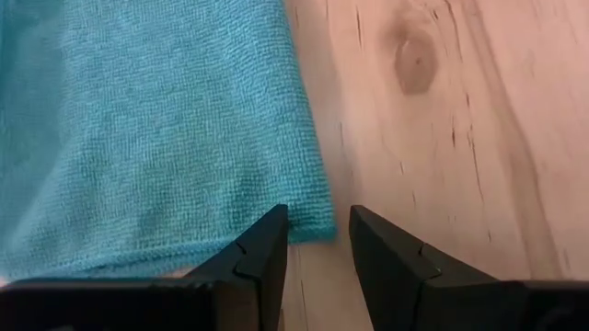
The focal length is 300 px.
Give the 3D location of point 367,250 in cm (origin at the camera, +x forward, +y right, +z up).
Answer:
(8.6, 2.1, -2.4)

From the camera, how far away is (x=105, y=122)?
0.448 feet

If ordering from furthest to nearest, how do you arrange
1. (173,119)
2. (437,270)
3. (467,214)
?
(173,119), (467,214), (437,270)

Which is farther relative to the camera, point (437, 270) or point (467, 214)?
point (467, 214)

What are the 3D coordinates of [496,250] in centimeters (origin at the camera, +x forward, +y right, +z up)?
(10.9, 7.4, -3.0)

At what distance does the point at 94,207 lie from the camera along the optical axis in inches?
5.12

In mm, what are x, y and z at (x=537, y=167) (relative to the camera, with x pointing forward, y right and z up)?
(112, 91, 0)

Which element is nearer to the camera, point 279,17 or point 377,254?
point 377,254

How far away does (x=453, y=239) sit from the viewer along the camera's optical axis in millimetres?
111

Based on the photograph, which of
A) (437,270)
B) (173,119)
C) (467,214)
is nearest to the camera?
(437,270)

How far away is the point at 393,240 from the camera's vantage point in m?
0.08

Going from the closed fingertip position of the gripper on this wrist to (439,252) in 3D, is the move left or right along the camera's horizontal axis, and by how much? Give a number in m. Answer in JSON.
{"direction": "right", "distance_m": 0.023}

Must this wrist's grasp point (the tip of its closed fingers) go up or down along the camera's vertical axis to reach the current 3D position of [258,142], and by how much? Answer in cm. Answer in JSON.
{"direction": "up", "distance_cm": 3.0}

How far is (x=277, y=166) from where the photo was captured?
0.12 metres

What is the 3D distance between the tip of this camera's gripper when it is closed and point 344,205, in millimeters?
14

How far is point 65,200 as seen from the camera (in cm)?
13.1

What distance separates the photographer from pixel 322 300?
11.4 cm

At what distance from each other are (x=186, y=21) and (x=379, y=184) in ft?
0.38

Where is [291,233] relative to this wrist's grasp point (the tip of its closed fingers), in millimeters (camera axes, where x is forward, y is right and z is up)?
(4, -12, -6)

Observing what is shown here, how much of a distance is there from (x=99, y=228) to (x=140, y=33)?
0.09m

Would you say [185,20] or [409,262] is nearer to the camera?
[409,262]

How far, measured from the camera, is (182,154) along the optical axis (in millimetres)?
129

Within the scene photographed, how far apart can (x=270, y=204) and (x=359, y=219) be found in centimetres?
3.8

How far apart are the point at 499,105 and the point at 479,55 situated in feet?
0.07

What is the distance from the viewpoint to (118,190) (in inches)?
5.11

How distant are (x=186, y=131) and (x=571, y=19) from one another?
165 millimetres

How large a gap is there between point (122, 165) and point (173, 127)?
2.8cm
